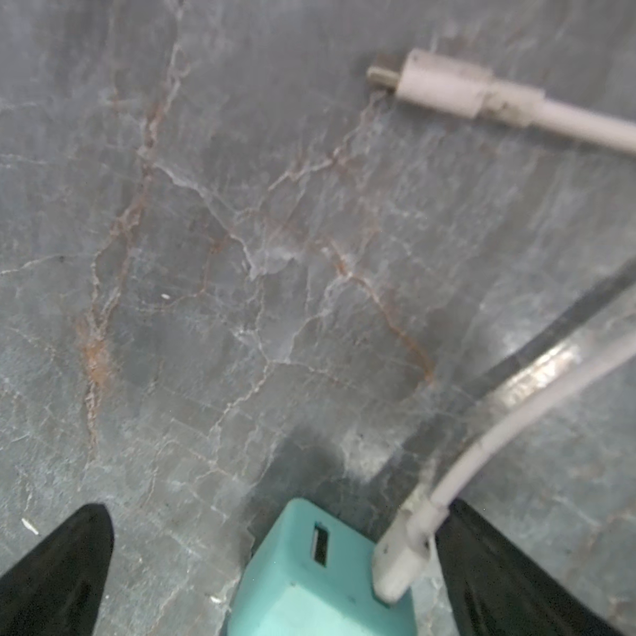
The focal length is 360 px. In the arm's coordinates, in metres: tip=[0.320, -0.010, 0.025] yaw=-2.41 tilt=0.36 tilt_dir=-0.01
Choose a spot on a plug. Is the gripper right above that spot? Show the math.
Plug: pixel (320, 573)
Spot straight below the gripper: (283, 476)
Offset right in the picture ≈ 0.015 m
Offset up in the picture ≈ -0.009 m
Picture right, in the arm's axes = (cos(yaw), sin(yaw)) = (cos(-2.41), sin(-2.41)) = (-0.744, -0.668)
Picture up, in the arm's axes = (-sin(yaw), cos(yaw)) = (0.668, -0.744)
Move = offset right × picture right + offset up × picture up = 0.015 × (-0.744, -0.668) + (-0.009) × (0.668, -0.744) = (-0.017, -0.003) m
Goal = tip + move = (0.320, -0.010) + (-0.017, -0.003) = (0.303, -0.013) m
Length of the move = √((-0.017)² + (-0.003)²) = 0.017 m
Lined up (within 0.02 m)? 0.017 < 0.02, so yes
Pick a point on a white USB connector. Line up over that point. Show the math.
White USB connector: pixel (403, 555)
Spot straight below the gripper: (283, 476)
Offset right in the picture ≈ 0.034 m
Offset up in the picture ≈ -0.005 m
Picture right, in the arm's axes = (cos(yaw), sin(yaw)) = (cos(-2.41), sin(-2.41)) = (-0.744, -0.668)
Picture up, in the arm's axes = (-sin(yaw), cos(yaw)) = (0.668, -0.744)
Move = offset right × picture right + offset up × picture up = 0.034 × (-0.744, -0.668) + (-0.005) × (0.668, -0.744) = (-0.029, -0.019) m
Goal = tip + move = (0.320, -0.010) + (-0.029, -0.019) = (0.291, -0.029) m
Length of the move = √((-0.029)² + (-0.019)²) = 0.035 m
Lined up already (within 0.02 m)? 0.035 ≥ 0.02, so no
